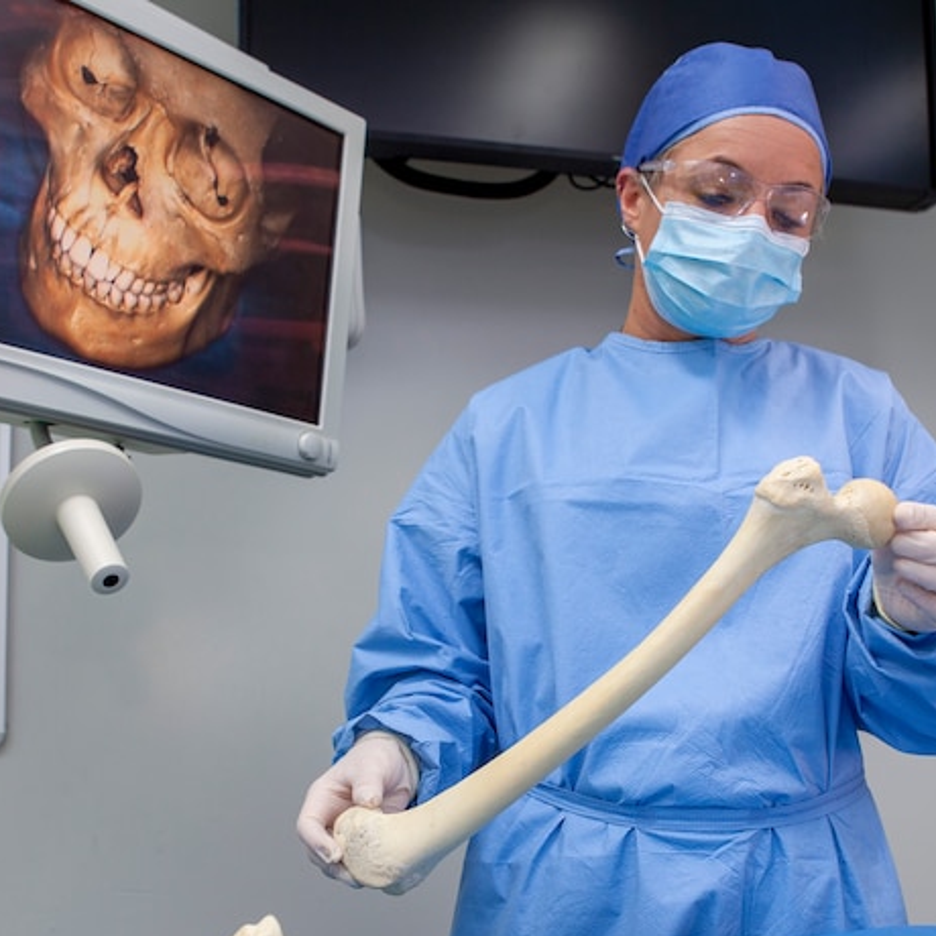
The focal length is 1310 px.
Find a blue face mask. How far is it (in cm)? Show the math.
Position in the image: (719, 271)
Edge pixels: (644, 263), (800, 279)
Size in pixels = √((800 - 644)² + (279 - 263)²) = 157 px
Actual size ≈ 15.5 cm
Distance = focal length × actual size / size in pixels = 1310 × 15.5 / 157 = 129.3 cm
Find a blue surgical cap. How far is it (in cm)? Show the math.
Position in the image: (723, 98)
Edge pixels: (637, 110), (812, 86)
Size in pixels = √((812 - 637)² + (110 - 86)²) = 177 px
Actual size ≈ 17.5 cm
Distance = focal length × actual size / size in pixels = 1310 × 17.5 / 177 = 129.5 cm
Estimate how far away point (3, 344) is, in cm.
107.6
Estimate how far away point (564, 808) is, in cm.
119.8
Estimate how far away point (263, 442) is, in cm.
123.9
